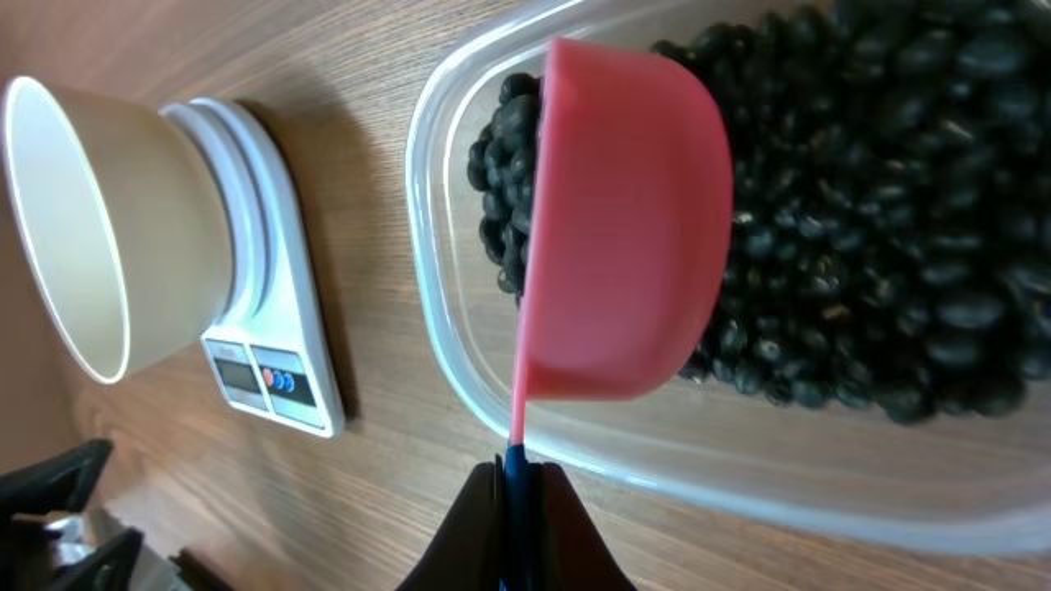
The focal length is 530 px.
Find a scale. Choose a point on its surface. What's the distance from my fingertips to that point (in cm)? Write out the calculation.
Where the fingertips would meet: at (519, 490), depth ~ 9.5 cm
Scale: at (265, 337), depth ~ 34.6 cm
Forward = object depth - fingertip depth = 34.6 - 9.5 = 25.1 cm
Right of the fingertips ~ -16.6 cm
Down from the fingertips ~ -0.7 cm
Distance = sqrt(forward**2 + right**2 + down**2) = sqrt(25.1**2 + (-16.6)**2 + (-0.7)**2) = 30.1 cm
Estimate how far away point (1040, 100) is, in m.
0.09
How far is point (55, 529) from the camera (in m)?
0.42
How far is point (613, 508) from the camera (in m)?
0.24
